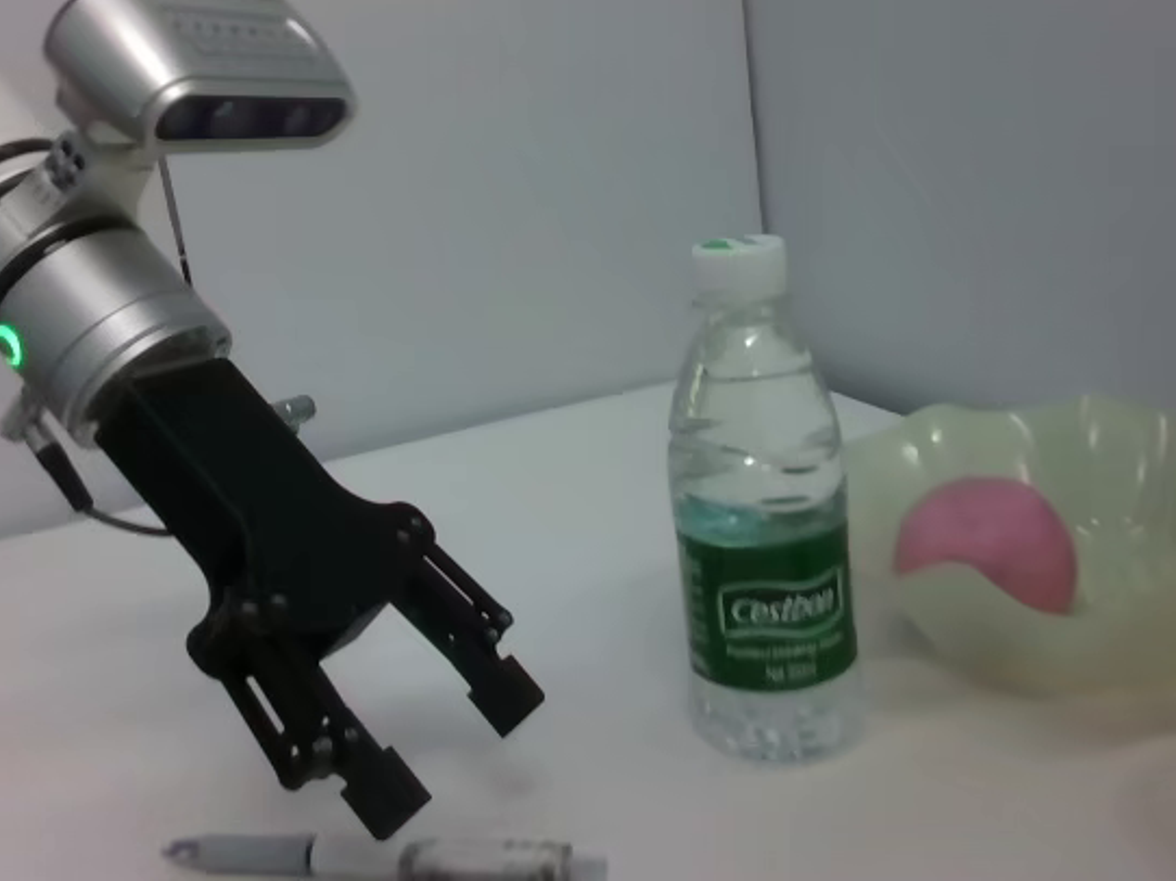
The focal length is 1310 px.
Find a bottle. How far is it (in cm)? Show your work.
Pixel: (758, 489)
Endpoints: (734, 239), (783, 760)
Size in the image = √((783 − 734)² + (760 − 239)²) = 523 px
Real size ≈ 17.8 cm
Depth = focal length × real size ÷ size in the image = 1310 × 17.8 ÷ 523 = 44.6 cm
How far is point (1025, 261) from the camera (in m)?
0.696
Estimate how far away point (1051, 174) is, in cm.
66.4
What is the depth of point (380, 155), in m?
0.842
